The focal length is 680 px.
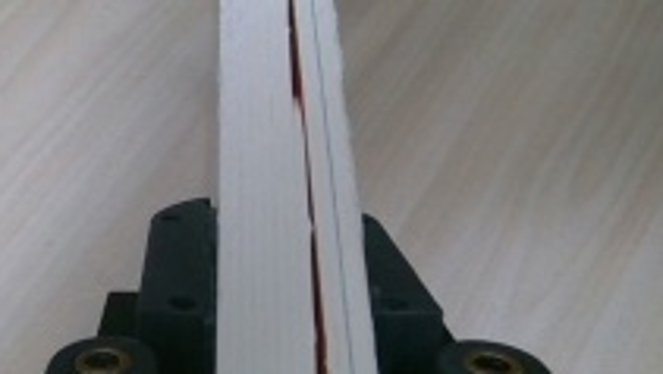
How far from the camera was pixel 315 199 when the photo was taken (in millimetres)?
89

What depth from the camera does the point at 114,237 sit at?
0.212 meters

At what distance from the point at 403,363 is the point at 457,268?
5.90 inches

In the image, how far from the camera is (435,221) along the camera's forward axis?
0.238 meters

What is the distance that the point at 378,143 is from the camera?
247 millimetres

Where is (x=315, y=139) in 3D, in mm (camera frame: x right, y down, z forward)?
(-2, -6, 95)

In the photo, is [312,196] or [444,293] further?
[444,293]

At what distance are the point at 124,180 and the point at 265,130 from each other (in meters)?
0.141

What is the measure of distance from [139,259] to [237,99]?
0.422 feet

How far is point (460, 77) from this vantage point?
266 millimetres

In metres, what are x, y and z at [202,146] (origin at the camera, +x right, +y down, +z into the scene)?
(-0.045, -0.014, 0.233)

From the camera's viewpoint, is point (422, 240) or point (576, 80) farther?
point (576, 80)

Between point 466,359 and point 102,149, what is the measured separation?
0.176 meters

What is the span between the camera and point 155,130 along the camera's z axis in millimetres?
233

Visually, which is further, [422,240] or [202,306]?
[422,240]

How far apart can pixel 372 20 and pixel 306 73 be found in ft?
0.576

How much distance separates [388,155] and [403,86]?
0.030m

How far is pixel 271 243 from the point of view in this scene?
8.4 cm

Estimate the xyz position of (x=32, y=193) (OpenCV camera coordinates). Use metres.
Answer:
(-0.099, 0.002, 0.213)

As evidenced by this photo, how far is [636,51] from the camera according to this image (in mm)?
286

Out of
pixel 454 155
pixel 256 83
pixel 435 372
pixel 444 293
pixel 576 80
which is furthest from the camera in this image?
pixel 576 80

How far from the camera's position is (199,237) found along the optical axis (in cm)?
10.0

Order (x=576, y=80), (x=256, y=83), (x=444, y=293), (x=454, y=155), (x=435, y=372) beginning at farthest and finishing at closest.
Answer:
(x=576, y=80), (x=454, y=155), (x=444, y=293), (x=256, y=83), (x=435, y=372)
